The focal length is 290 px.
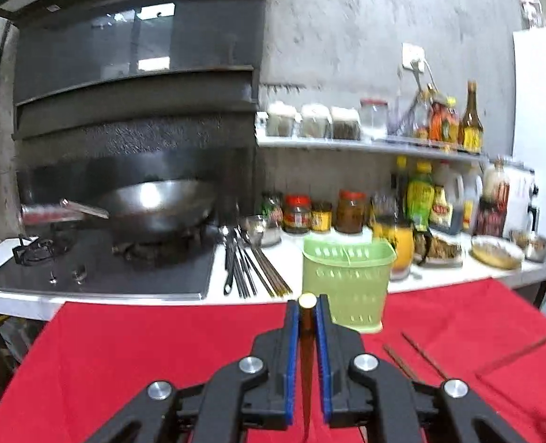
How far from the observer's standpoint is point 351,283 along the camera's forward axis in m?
0.407

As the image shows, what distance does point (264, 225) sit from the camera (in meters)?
0.817

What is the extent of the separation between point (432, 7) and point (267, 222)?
3.269 ft

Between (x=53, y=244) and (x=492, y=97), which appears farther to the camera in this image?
(x=492, y=97)

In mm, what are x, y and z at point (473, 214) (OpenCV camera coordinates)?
(702, -34, 851)

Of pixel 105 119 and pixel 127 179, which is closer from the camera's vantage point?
pixel 105 119

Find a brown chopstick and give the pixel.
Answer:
(307, 369)

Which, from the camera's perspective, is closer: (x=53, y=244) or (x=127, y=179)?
(x=53, y=244)

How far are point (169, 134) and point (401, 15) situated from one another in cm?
87.3

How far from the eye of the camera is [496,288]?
518 mm

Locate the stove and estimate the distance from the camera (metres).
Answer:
(116, 272), 0.598 metres

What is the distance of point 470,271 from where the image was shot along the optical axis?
620mm

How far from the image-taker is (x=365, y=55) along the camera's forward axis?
0.796 m

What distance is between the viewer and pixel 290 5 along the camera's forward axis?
2.387 feet

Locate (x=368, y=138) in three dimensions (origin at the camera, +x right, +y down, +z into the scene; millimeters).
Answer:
(269, -240, 777)

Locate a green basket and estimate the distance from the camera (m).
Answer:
[347,282], 0.407 m

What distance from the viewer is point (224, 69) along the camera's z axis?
0.734 metres

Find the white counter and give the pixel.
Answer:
(536, 272)

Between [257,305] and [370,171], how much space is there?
0.616 meters

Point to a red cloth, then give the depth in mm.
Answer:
(125,359), 355 mm

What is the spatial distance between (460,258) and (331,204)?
43.0cm

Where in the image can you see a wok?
(158, 204)

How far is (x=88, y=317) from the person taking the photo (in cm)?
43.8
